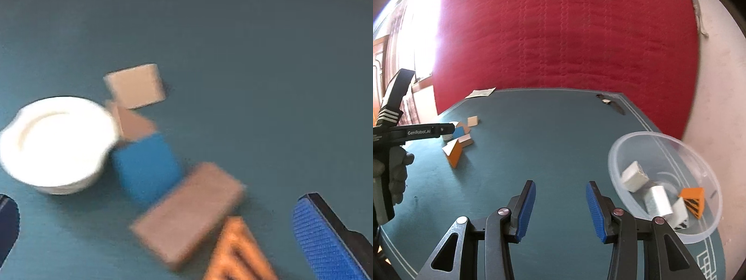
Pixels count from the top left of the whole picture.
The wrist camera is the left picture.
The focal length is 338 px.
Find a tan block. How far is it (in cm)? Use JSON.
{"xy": [189, 220], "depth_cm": 15.9}
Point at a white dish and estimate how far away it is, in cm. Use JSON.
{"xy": [58, 144], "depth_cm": 18.6}
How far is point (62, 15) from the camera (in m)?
0.335
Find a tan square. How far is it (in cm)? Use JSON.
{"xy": [135, 87], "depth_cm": 23.7}
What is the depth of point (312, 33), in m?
0.327
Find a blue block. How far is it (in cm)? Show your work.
Pixel: (148, 169)
Endpoints: (121, 185), (174, 154)
Apparent size = √((174 − 121)² + (185 − 154)²) = 61 px
Physical size ≈ 3.4 cm
Depth = focal length × physical size ÷ apparent size = 338 × 3.4 ÷ 61 = 18.8 cm
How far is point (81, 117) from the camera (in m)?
0.198
